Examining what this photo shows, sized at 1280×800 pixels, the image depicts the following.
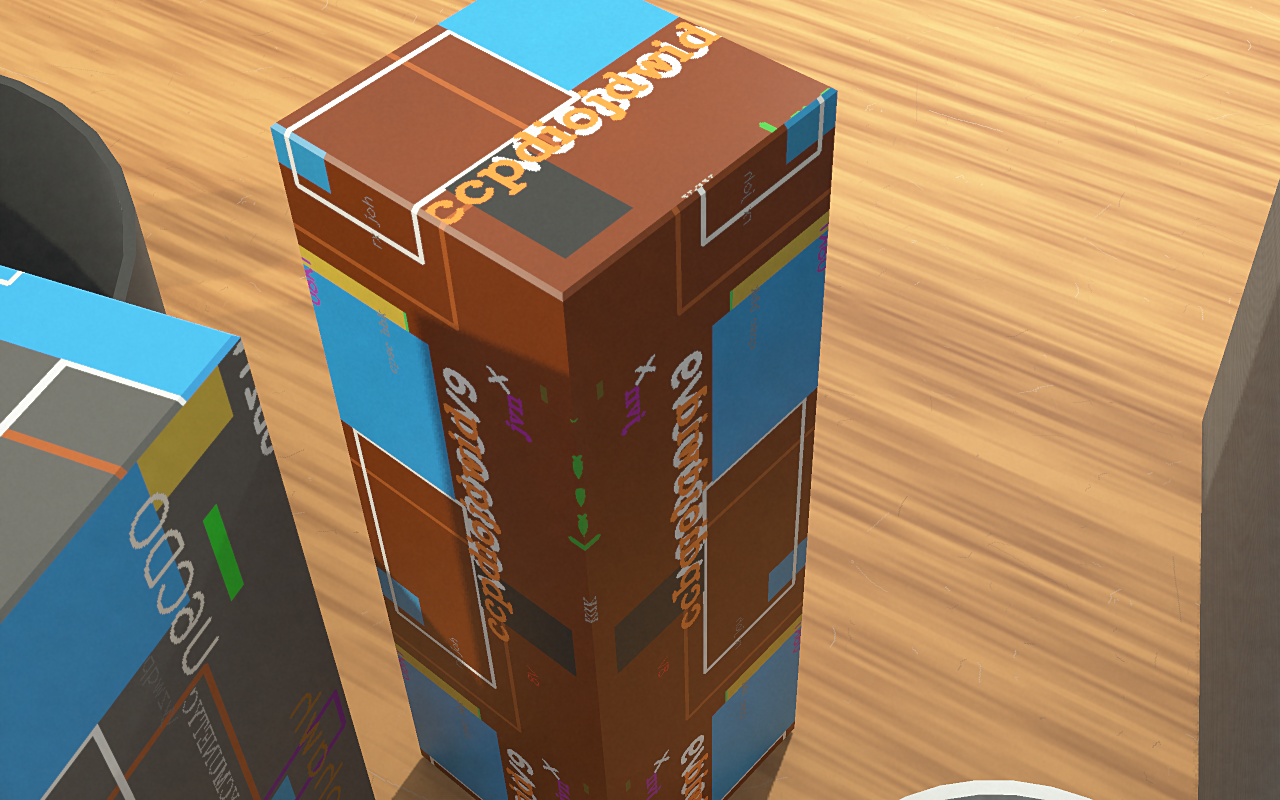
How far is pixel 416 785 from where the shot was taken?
1.350 ft

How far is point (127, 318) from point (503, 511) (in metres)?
0.086

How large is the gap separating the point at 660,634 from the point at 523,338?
93 mm

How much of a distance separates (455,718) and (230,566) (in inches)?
5.72

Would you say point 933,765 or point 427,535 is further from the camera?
point 933,765

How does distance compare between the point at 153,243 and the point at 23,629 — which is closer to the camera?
the point at 23,629

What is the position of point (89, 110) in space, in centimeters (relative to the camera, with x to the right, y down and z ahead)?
(-20.8, -10.9, 61.5)

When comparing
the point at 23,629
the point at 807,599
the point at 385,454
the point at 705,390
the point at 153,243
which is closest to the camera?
the point at 23,629

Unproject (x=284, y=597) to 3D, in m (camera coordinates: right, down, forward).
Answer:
(-0.058, 0.032, 0.266)

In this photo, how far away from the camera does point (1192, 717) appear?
0.418m

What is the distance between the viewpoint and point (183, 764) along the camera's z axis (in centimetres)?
25.0

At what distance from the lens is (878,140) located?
58.7cm

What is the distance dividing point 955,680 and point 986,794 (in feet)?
0.412

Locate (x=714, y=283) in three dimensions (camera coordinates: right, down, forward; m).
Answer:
(0.013, -0.020, 0.274)

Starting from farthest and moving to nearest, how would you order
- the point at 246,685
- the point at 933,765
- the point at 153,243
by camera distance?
1. the point at 153,243
2. the point at 933,765
3. the point at 246,685

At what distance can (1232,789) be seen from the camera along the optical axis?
363 mm

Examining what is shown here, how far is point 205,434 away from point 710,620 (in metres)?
0.141

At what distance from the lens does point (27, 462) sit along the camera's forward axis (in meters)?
0.216

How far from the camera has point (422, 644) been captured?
0.369 m

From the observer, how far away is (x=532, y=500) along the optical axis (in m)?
0.287

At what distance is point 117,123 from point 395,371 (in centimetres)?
36.2

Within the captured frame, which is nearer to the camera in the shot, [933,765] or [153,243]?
[933,765]

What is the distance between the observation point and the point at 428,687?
38.3 centimetres
